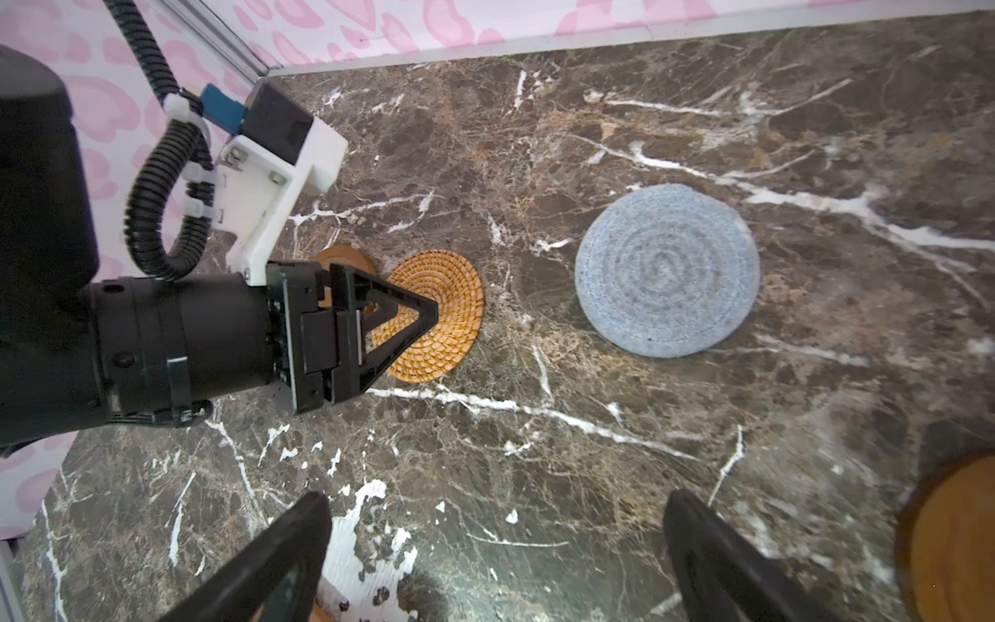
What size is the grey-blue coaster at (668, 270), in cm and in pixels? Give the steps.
Real span ~ 10.9 cm
Opposite edges: (640, 188), (693, 353)
Span in pixels = sqrt((693 - 640)**2 + (353 - 188)**2) = 173 px
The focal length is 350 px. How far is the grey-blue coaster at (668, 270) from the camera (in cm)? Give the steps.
Distance = focal length * real span / span in pixels = 350 * 10.9 / 173 = 22.1 cm
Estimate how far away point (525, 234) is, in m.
0.27
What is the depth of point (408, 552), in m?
0.24
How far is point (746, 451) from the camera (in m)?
0.18
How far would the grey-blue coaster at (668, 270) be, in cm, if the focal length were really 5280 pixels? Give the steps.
Distance = focal length * real span / span in pixels = 5280 * 10.9 / 173 = 332.7 cm
